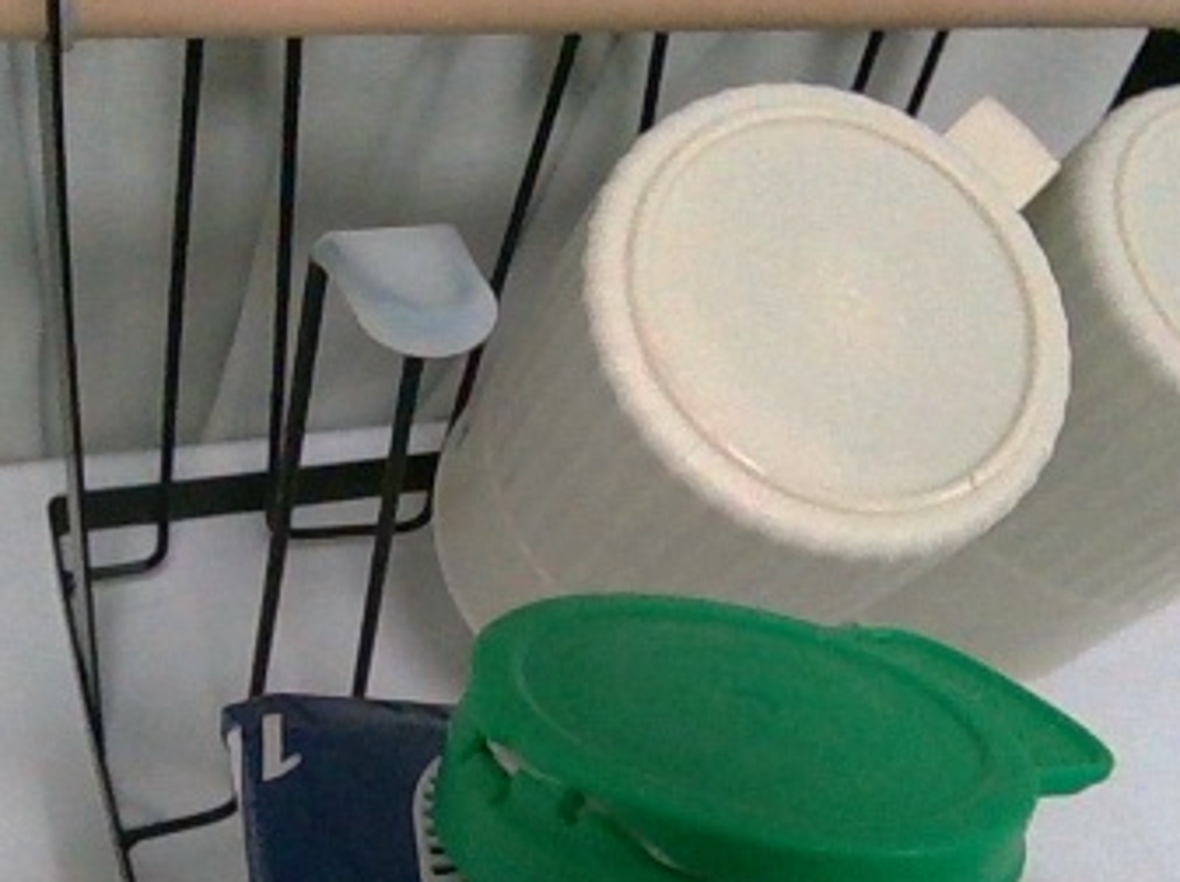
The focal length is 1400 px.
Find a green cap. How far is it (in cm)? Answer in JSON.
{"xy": [744, 813], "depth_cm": 6.5}
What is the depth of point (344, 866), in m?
0.075
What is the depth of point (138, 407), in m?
0.356
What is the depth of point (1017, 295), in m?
0.202
